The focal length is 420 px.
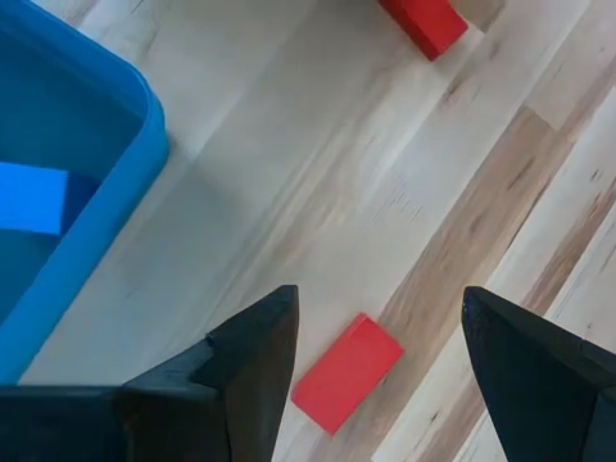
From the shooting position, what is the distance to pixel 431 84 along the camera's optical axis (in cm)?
24.0

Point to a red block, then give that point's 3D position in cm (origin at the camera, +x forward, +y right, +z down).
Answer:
[348,372], at (22.1, 2.2, 7.6)

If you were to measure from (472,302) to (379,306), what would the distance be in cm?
13.9

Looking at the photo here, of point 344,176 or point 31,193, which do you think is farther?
point 344,176

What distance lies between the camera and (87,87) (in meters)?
0.227

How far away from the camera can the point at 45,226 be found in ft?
0.643

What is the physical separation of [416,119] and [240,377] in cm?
20.9

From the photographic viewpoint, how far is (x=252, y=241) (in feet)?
0.758

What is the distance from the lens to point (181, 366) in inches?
2.58

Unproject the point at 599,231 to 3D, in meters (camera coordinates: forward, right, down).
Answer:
(0.244, 0.185, 0.000)

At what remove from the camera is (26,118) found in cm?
22.6

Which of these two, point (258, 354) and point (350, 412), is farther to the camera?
point (350, 412)

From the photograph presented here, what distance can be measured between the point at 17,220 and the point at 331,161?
15.0cm

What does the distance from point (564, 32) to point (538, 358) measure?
10.23 inches

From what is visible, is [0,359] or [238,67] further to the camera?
[238,67]

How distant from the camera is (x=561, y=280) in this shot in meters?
0.242

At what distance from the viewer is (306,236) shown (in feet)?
0.764

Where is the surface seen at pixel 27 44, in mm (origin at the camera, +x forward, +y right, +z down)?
(225, -141, -94)

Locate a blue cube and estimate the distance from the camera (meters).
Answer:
(26, 199), 0.196 meters

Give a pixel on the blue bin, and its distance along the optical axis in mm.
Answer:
[53, 141], 226 mm
